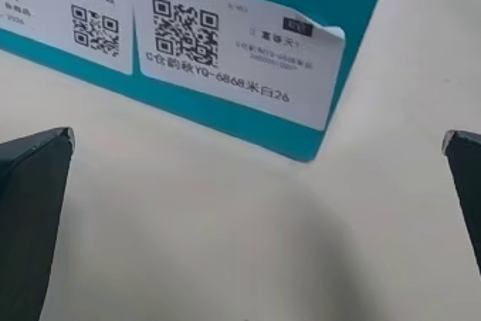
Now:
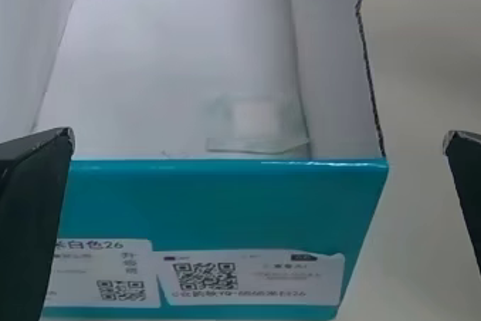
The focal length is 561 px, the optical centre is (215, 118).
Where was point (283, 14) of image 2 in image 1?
out of view
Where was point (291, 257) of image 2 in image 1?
moved
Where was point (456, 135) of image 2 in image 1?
on the gripper
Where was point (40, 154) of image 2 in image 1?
on the gripper
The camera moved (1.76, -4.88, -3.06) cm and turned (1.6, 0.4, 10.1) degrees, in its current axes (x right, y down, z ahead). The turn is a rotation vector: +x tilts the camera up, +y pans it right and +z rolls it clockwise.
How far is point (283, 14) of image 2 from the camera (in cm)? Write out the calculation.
Same point in image 1: out of view, so can't triangulate
Depth ≈ 29.9 cm
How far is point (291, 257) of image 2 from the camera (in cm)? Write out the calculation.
Same point in image 1: it moved, so can't triangulate
Depth ≈ 15.5 cm
